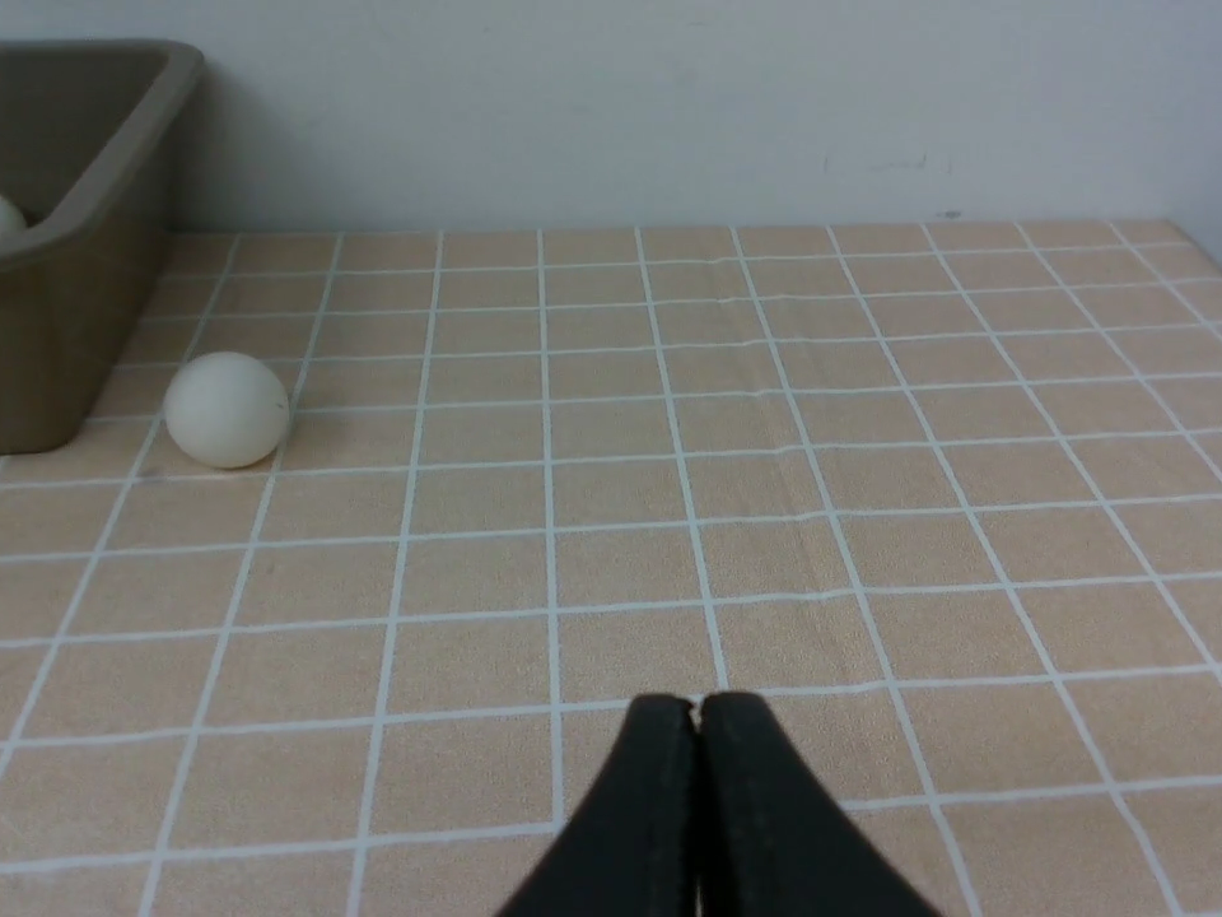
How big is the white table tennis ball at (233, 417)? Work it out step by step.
Real size ~ 4.0 cm
Opposite edges: (183, 367), (269, 452)
Apparent size = sqrt((269 - 183)**2 + (452 - 367)**2) = 121 px
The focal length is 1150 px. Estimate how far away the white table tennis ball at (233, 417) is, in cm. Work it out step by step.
Depth = focal length * real size / apparent size = 1150 * 4.0 / 121 = 38.0 cm
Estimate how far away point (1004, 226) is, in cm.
56.6
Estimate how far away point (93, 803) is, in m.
0.299
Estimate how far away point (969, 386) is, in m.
0.454
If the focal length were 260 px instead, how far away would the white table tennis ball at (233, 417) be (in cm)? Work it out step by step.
Depth = focal length * real size / apparent size = 260 * 4.0 / 121 = 8.6 cm
